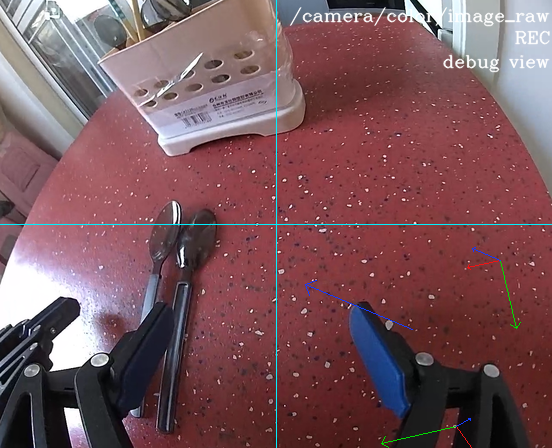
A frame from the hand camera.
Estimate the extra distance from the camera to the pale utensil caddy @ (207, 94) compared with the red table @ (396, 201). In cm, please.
roughly 3.4 cm

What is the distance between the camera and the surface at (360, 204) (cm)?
roughly 17.1 cm

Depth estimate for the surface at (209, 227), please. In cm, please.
roughly 19.3 cm

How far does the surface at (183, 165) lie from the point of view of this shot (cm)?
roughly 24.7 cm

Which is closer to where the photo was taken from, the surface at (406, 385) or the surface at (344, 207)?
the surface at (406, 385)

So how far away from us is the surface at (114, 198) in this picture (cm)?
roughly 25.8 cm

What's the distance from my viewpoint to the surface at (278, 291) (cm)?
roughly 15.4 cm

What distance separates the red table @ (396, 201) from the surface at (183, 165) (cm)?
roughly 19.5 cm

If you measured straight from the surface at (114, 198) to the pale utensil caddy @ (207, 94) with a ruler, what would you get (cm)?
roughly 16.0 cm

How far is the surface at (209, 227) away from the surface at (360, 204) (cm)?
roughly 11.0 cm

